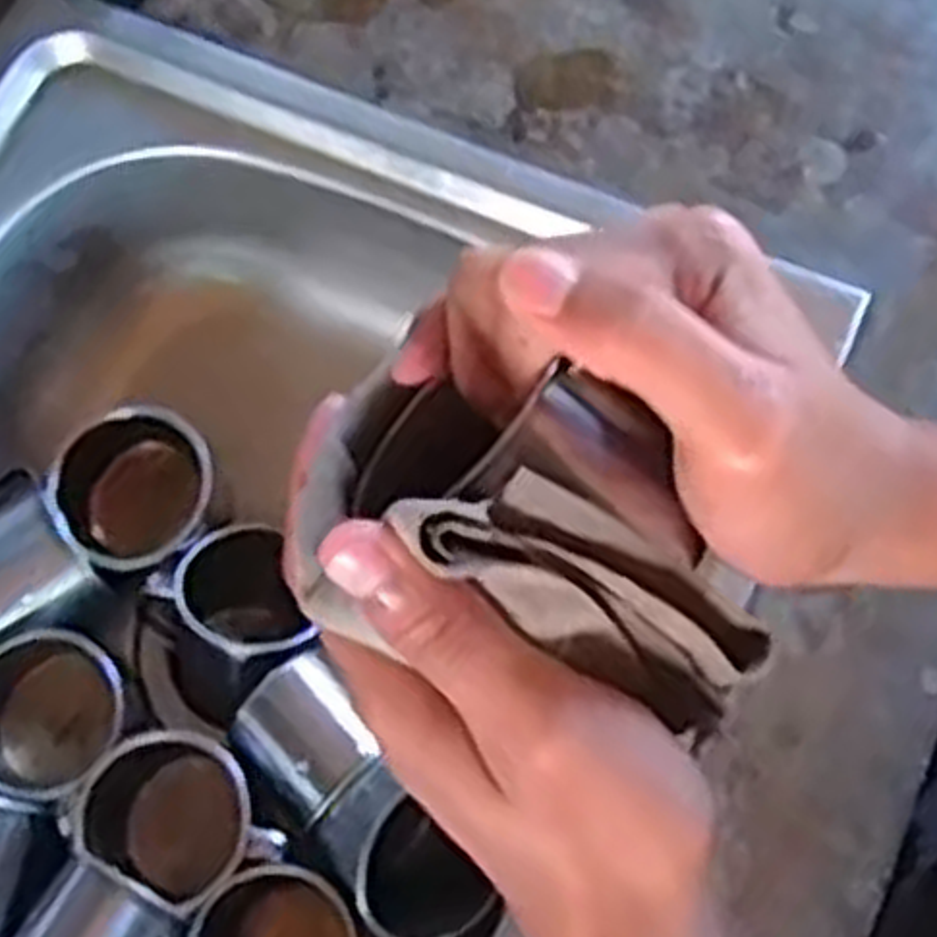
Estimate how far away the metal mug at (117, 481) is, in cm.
65.9
